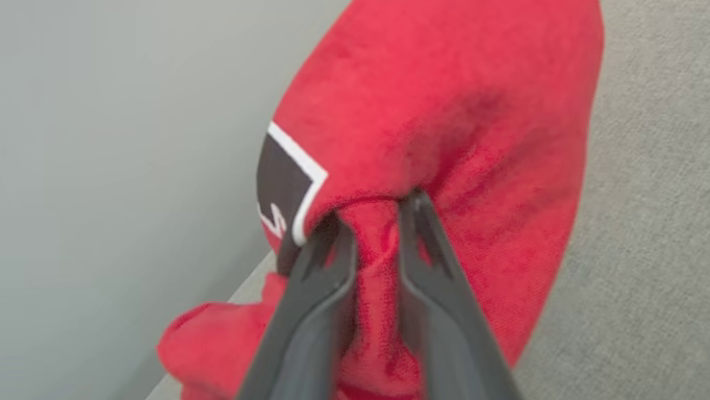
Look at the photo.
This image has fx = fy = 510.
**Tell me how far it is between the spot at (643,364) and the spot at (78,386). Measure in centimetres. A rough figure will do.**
47

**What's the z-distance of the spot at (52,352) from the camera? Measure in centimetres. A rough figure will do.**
46

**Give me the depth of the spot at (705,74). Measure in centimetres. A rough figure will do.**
31

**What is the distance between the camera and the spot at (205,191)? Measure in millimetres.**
504

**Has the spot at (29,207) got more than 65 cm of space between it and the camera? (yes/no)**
no

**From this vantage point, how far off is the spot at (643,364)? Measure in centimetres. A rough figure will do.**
24

